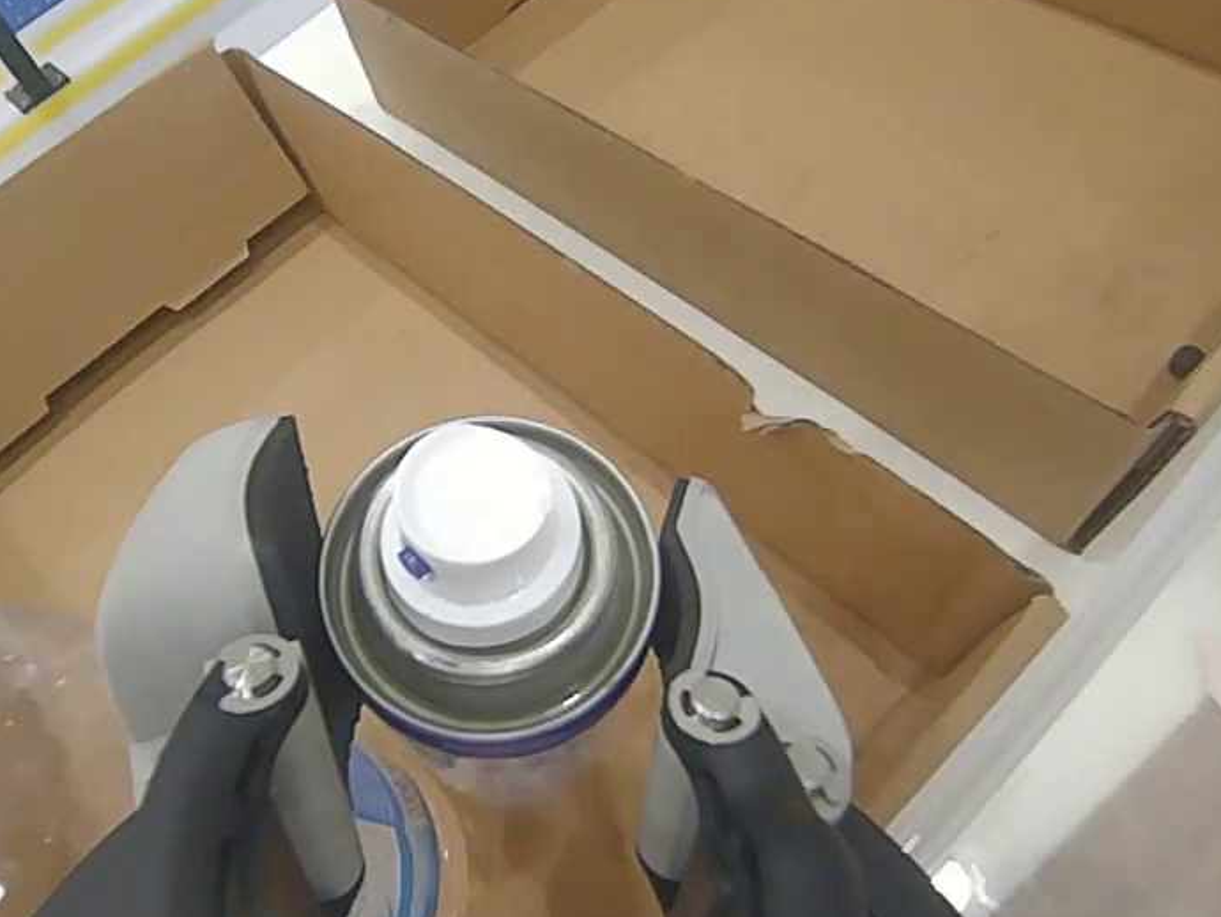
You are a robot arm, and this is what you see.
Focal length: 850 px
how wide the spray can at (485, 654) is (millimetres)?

44 mm, roughly.

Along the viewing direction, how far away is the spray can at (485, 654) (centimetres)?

Depth: 10.5 cm.

